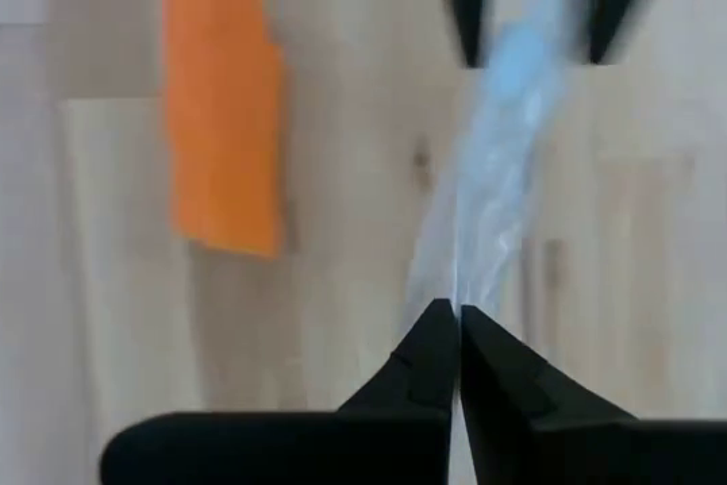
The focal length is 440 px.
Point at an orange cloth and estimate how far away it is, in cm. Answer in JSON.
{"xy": [226, 61], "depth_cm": 17.6}
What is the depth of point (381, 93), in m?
0.222
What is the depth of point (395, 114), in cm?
22.4
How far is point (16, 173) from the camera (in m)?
0.205
